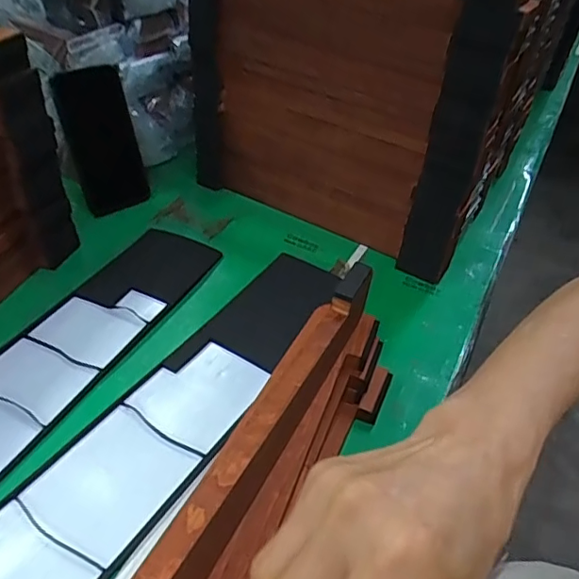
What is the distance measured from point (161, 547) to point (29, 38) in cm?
58.1

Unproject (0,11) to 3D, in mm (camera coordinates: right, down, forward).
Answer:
(-332, -319, 629)

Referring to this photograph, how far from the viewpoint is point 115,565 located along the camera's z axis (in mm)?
370

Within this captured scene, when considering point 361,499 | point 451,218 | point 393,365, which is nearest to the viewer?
point 361,499

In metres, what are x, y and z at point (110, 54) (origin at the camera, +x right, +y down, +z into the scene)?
(-0.208, -0.275, 0.637)

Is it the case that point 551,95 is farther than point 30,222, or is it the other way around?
point 551,95

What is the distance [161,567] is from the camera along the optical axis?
0.253 m

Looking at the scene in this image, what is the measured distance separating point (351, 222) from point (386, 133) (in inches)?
4.86

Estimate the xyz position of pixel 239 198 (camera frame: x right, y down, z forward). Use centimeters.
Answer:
(-6.5, -12.0, 72.1)

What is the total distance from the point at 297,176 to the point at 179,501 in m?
0.393

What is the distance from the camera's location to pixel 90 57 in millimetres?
623

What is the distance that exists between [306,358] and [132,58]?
0.505 m

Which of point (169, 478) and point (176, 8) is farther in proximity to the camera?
point (176, 8)

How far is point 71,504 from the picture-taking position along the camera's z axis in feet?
1.297

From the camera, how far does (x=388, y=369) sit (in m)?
0.509

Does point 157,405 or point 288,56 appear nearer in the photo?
point 157,405

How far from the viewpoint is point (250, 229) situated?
0.659m

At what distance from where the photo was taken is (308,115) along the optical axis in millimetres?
601

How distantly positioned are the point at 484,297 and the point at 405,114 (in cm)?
22.0

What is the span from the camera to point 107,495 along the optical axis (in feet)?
1.322

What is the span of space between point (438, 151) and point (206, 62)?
0.296 metres

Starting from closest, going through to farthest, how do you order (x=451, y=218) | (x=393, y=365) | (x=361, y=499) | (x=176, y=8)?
(x=361, y=499)
(x=393, y=365)
(x=451, y=218)
(x=176, y=8)

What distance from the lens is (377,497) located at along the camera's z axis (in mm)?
187
